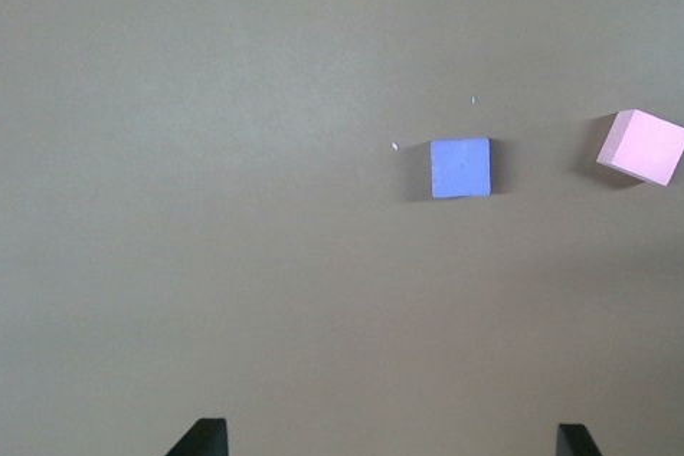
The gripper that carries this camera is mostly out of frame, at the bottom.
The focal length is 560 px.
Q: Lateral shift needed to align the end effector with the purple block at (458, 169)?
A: Right by 4.1 cm
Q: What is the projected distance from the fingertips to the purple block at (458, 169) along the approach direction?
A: 41.1 cm
